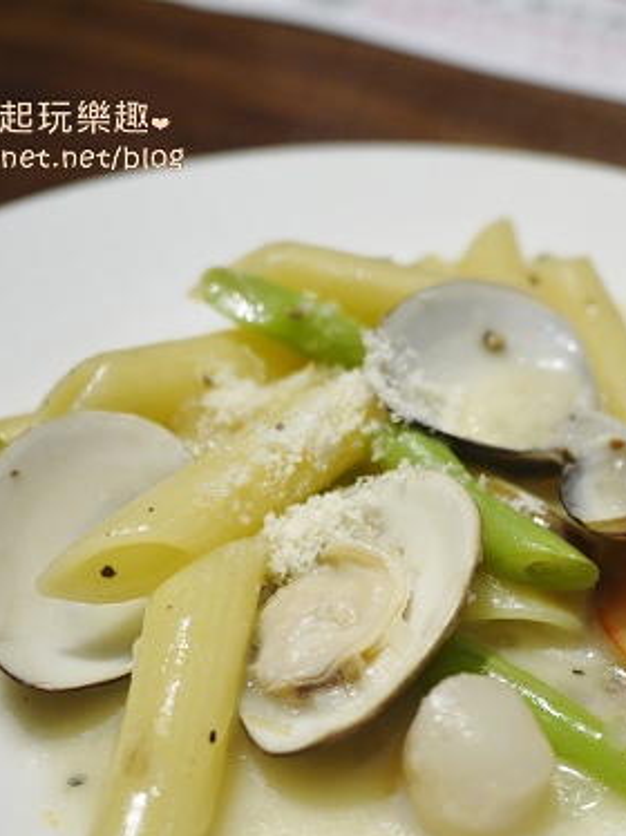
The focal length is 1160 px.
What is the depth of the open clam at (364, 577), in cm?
17.0
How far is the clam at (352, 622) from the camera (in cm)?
17.0
